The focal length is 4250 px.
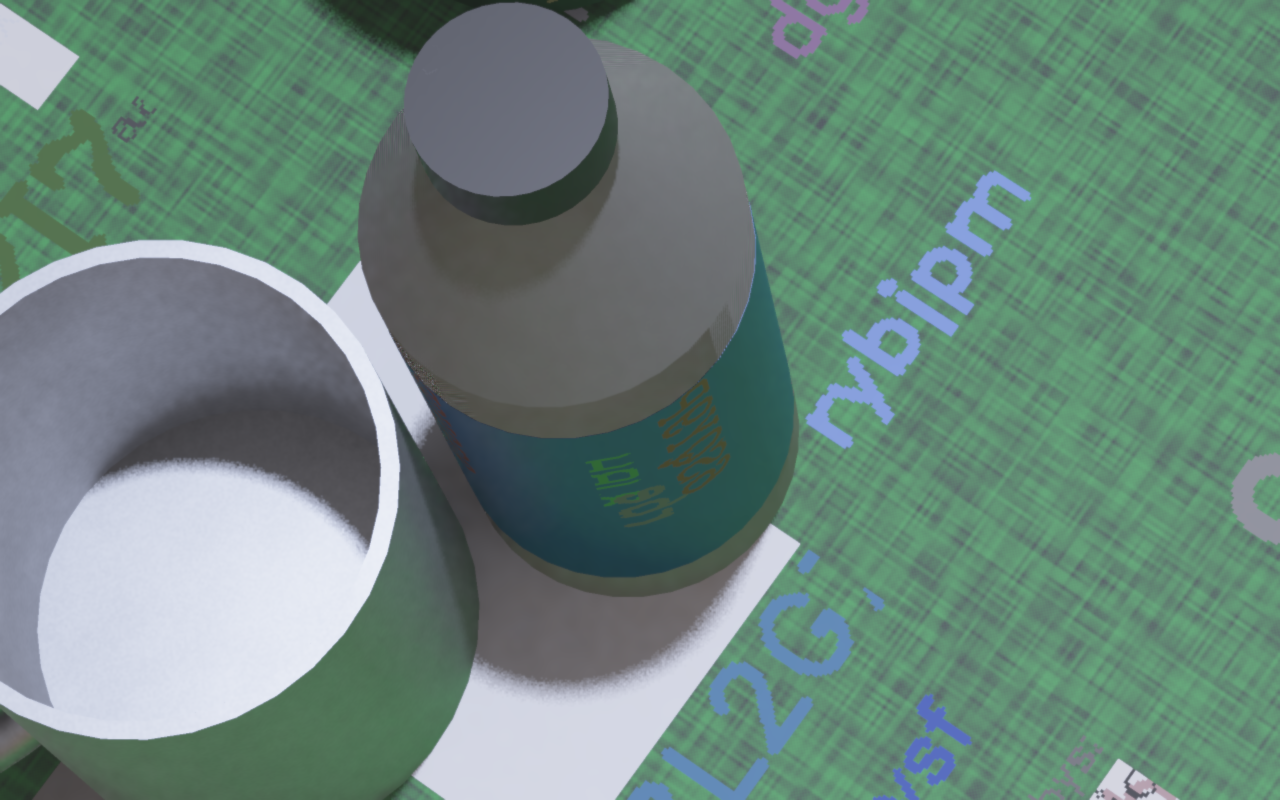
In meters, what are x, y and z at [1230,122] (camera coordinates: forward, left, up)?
(0.791, -0.110, 0.052)

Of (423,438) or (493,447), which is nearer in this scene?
(493,447)

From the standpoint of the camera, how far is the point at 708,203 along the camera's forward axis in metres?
0.656

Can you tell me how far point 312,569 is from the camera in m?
0.781

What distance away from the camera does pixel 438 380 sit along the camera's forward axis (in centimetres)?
66.6

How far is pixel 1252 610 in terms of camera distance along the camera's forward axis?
765 millimetres

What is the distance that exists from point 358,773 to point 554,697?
1.74 inches

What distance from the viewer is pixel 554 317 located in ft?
2.118

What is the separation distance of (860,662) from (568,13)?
139 mm

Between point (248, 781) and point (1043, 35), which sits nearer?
point (248, 781)

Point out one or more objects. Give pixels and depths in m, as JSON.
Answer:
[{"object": "bottle", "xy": [582, 301], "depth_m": 0.644}]

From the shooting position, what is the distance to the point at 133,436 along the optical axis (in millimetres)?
785

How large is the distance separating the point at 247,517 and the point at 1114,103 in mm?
179

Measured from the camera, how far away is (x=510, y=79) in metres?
0.618

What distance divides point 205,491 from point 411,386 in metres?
0.043

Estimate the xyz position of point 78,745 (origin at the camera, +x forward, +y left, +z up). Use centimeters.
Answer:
(69.4, 9.2, -5.6)

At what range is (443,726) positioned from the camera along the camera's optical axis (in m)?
0.771
